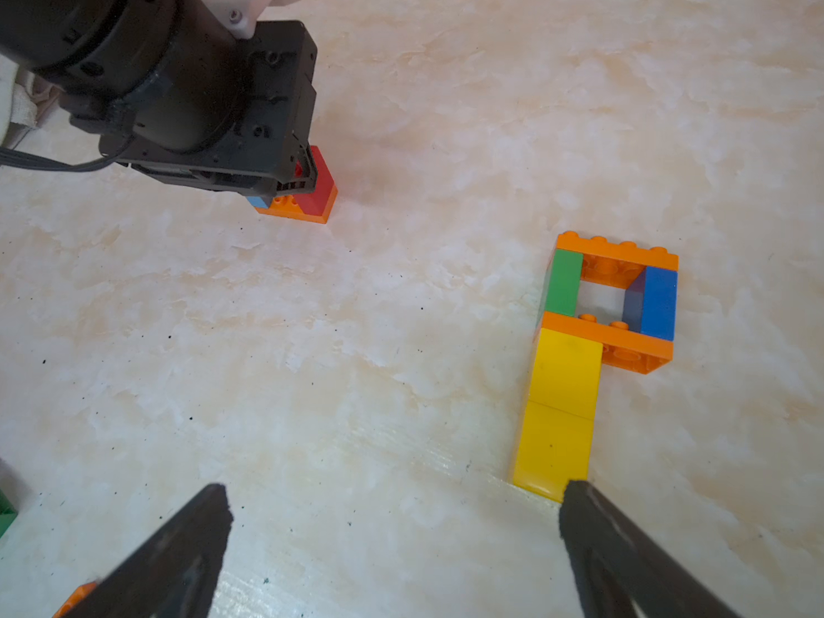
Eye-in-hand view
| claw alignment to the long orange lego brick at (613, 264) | right: 130 millimeters, up: 3 millimeters |
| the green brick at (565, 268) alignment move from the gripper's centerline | right: 100 millimeters, up: 1 millimeter |
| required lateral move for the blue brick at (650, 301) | right |
